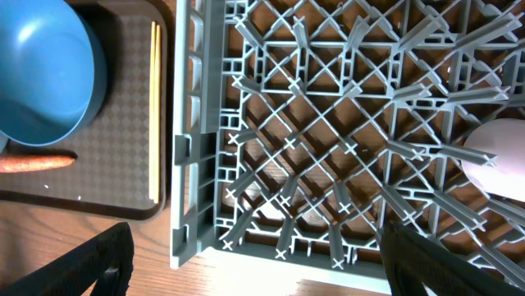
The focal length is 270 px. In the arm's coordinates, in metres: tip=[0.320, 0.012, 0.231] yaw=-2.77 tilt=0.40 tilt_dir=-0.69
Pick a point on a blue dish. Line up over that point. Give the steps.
Blue dish: pixel (53, 75)
Where the gripper would land: (300, 160)
Gap right in the image: about -0.363 m
Gap up in the image: about 0.116 m
Image right, in the arm's axes = (cos(yaw), sin(yaw)) = (cos(-2.77), sin(-2.77)) = (-0.932, -0.363)
Image up, in the arm's axes = (-sin(yaw), cos(yaw)) = (0.363, -0.932)
Move = gap right * image right + gap up * image up = -0.363 * (-0.932, -0.363) + 0.116 * (0.363, -0.932) = (0.380, 0.024) m
Target = tip + move = (0.320, 0.012) + (0.380, 0.024) = (0.700, 0.036) m
Distance to move = sqrt(0.380^2 + 0.024^2) = 0.381 m
Lined up already (within 0.02 m)? 0.381 >= 0.02, so no
